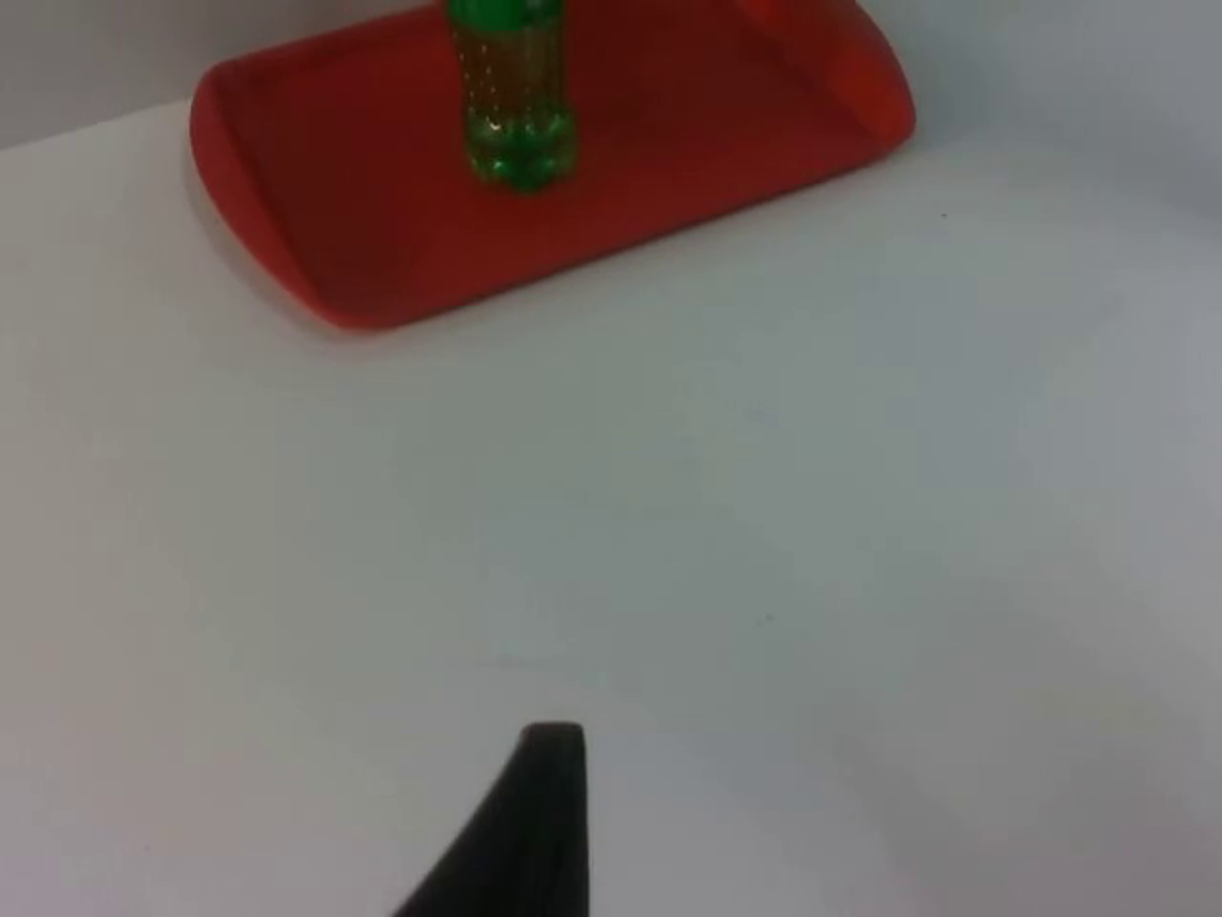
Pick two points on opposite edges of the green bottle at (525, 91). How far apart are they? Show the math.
True size ≈ 5.1 cm
Opposite edges: (464, 98), (563, 87)
Apparent size = √((563 − 464)² + (98 − 87)²) = 100 px
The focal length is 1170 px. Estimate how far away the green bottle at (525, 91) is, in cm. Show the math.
Depth = focal length × true size / apparent size = 1170 × 5.1 / 100 = 59.7 cm
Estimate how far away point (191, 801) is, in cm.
42.1
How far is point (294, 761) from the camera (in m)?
0.429
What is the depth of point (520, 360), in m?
0.558
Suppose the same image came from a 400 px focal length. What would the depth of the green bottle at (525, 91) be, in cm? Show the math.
Depth = focal length × true size / apparent size = 400 × 5.1 / 100 = 20.4 cm
